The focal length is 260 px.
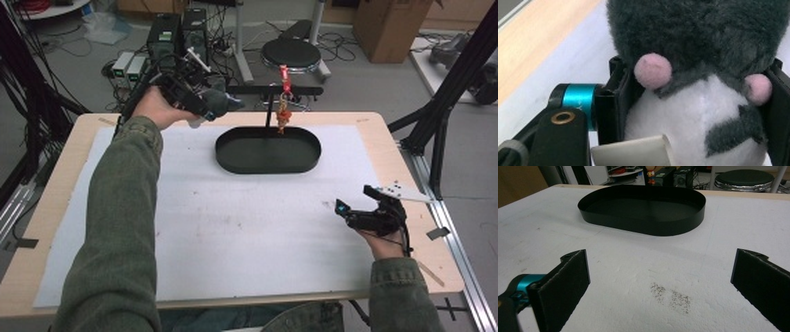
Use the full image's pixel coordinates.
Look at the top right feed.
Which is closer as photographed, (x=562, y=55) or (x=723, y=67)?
(x=723, y=67)

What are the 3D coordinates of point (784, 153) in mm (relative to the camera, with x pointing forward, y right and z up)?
(78, 43, -22)

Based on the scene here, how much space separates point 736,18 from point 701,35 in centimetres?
1.1

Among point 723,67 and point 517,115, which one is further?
point 517,115

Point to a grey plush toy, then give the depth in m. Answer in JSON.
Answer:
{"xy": [701, 29], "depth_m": 0.069}

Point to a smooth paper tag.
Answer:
(637, 163)

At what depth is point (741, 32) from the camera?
2.74 inches

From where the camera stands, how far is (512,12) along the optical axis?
1072 mm

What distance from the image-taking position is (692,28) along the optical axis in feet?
0.227

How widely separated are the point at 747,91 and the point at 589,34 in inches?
10.72

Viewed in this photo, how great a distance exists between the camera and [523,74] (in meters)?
0.327

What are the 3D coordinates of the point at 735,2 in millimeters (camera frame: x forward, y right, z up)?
(67, 25, 22)

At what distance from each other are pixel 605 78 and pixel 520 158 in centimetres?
24.2

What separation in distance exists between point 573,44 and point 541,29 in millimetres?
56

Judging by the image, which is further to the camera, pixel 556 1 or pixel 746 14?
pixel 556 1

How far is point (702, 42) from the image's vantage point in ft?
0.232

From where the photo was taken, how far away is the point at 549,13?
349 mm

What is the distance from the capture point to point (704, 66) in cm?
7.4

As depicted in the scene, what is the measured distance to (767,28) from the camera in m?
0.071
